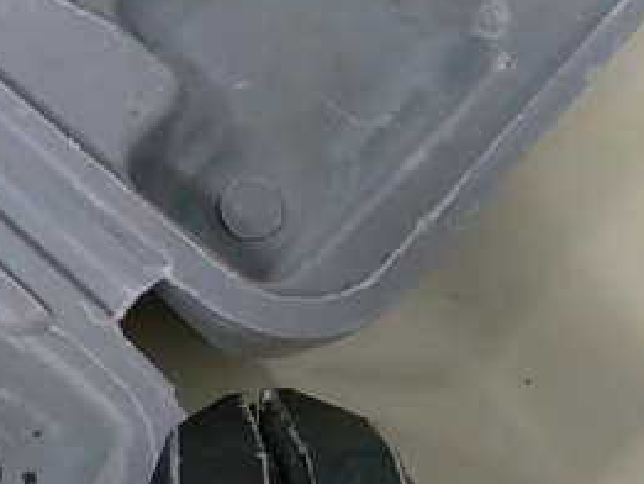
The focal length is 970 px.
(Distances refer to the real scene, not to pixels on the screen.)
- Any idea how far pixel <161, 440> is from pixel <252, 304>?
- 16 millimetres
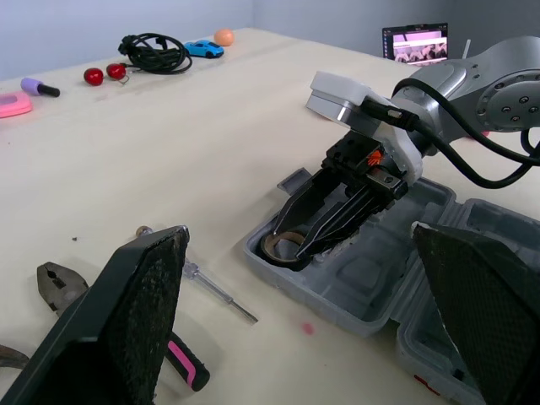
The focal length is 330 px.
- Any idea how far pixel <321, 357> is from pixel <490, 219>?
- 214 millimetres
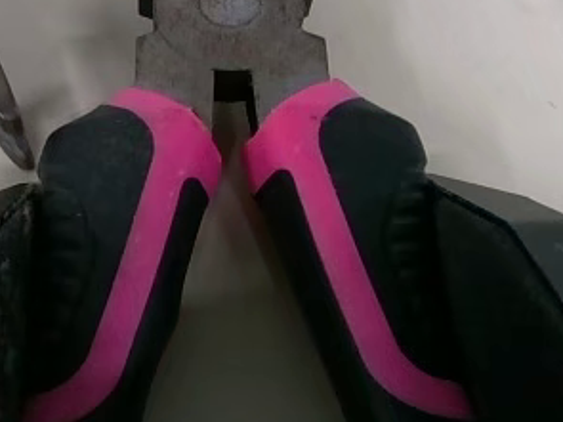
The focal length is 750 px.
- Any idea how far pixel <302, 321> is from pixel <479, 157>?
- 40 millimetres
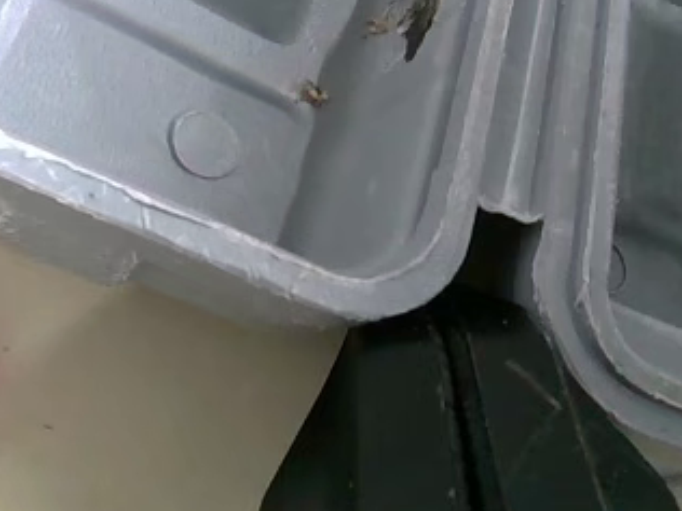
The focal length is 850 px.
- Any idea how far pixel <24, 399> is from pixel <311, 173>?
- 39 millimetres
